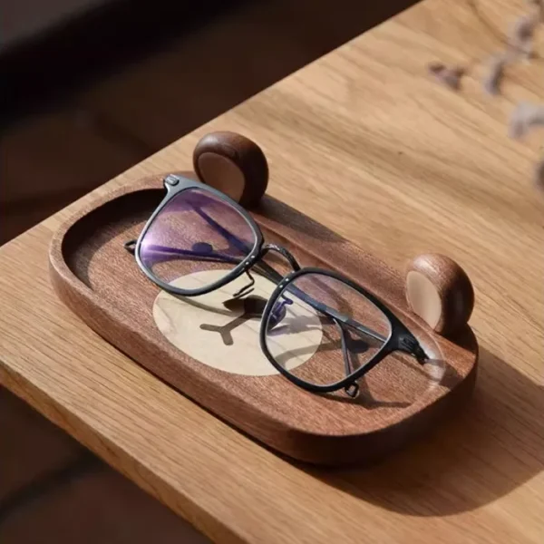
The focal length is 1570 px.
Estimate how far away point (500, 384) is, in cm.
67.1
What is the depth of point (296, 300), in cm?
67.6
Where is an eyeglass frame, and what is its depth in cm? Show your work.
Position in the image: (256, 258)
Opposite edges: (155, 209), (424, 362)
Span in pixels = sqrt((424 - 155)^2 + (362 - 209)^2) = 309 px
Actual span: about 13.0 cm
Distance = focal length * actual span / span in pixels = 1570 * 13.0 / 309 = 66.1 cm
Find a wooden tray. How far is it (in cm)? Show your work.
Position in the image: (264, 397)
Opposite edges: (53, 248), (456, 408)
Span in pixels = sqrt((456 - 53)^2 + (408 - 248)^2) = 434 px
Actual span: about 17.9 cm
Distance = focal length * actual span / span in pixels = 1570 * 17.9 / 434 = 64.8 cm
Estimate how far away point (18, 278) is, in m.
0.71
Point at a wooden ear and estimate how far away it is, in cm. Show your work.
Position in the image: (440, 293)
Opposite edges: (420, 255), (459, 329)
Span in pixels = sqrt((459 - 420)^2 + (329 - 255)^2) = 84 px
Actual span: about 3.4 cm
Distance = focal length * actual span / span in pixels = 1570 * 3.4 / 84 = 63.5 cm
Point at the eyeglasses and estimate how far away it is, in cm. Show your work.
Position in the image: (291, 303)
Opposite edges: (155, 213), (422, 363)
Span in pixels = sqrt((422 - 155)^2 + (363 - 213)^2) = 306 px
Actual span: about 13.2 cm
Distance = focal length * actual span / span in pixels = 1570 * 13.2 / 306 = 67.7 cm
